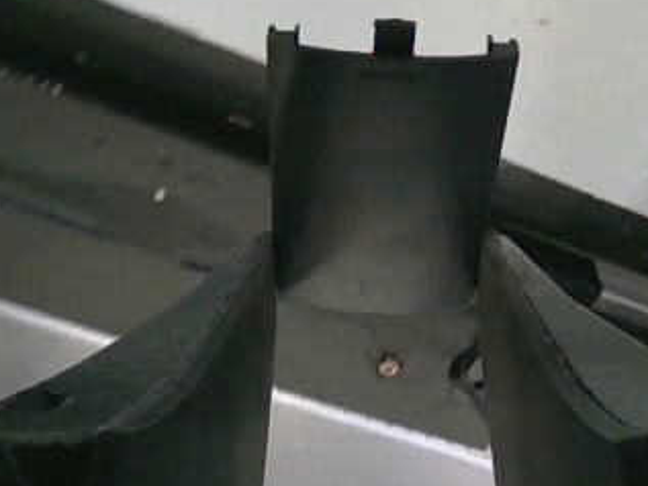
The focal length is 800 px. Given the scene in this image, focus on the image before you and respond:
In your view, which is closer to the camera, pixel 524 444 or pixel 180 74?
pixel 524 444

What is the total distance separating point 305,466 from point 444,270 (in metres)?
0.315

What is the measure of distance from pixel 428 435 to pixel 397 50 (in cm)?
31.5

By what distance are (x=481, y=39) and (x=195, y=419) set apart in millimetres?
221

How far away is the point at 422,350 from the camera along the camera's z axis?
36.4 centimetres

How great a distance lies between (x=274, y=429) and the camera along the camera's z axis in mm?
418

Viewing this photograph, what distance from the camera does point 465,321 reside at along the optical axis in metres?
0.350

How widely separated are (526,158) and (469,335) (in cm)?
9.2

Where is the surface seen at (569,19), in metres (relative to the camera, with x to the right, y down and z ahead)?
(0.084, -0.076, 0.262)

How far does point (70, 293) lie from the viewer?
0.363m

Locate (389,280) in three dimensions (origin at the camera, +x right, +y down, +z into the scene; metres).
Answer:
(0.012, 0.007, 0.145)

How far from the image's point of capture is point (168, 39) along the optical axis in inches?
11.12

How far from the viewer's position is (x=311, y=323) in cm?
35.8

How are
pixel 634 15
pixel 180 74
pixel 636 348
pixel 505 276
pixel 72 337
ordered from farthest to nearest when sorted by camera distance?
1. pixel 72 337
2. pixel 180 74
3. pixel 634 15
4. pixel 505 276
5. pixel 636 348

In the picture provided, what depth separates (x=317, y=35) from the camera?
0.275m

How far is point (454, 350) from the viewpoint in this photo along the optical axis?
363 mm

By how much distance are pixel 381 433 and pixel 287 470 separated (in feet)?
0.203

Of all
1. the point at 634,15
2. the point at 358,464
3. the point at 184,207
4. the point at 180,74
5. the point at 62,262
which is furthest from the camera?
the point at 358,464

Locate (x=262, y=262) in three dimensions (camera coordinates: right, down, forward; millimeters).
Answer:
(-9, 3, 128)

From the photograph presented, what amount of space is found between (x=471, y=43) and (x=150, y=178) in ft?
0.441

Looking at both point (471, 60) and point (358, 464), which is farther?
point (358, 464)

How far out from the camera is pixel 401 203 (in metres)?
0.134

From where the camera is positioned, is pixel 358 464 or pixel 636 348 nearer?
pixel 636 348
